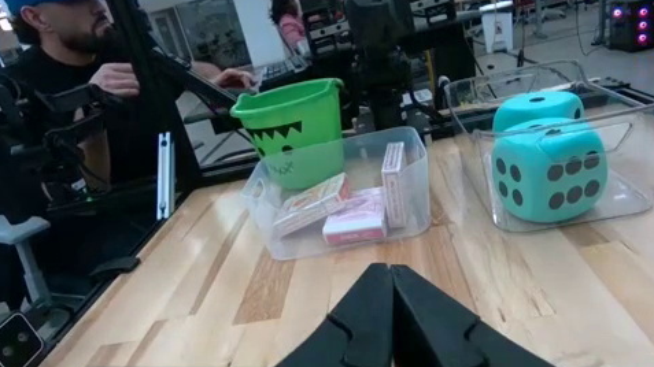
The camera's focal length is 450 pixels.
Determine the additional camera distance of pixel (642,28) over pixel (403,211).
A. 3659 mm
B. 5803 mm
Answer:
A
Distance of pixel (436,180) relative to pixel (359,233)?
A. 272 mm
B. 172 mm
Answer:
B
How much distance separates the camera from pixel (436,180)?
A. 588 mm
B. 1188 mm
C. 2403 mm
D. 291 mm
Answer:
A
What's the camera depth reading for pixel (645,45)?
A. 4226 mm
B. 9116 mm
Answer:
A
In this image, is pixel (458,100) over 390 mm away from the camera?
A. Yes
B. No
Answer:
A
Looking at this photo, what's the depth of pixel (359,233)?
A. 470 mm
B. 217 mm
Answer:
A
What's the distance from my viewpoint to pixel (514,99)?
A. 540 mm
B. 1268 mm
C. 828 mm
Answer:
A
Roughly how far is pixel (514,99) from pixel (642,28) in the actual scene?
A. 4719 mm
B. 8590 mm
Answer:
A
